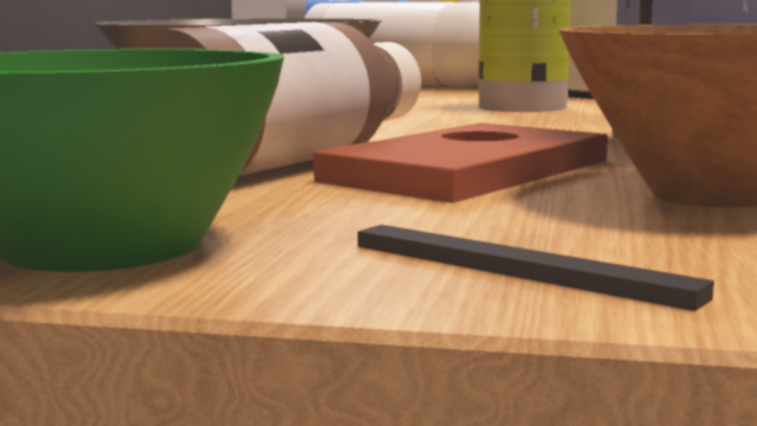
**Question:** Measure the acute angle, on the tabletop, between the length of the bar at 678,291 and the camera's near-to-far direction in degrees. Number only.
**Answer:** 51

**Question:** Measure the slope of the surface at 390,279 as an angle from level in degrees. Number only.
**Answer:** 0

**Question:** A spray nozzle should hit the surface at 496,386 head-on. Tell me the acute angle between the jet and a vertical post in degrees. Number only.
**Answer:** 90

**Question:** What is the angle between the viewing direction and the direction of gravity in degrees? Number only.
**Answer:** 78

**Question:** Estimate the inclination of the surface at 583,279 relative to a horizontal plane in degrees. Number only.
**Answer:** 90

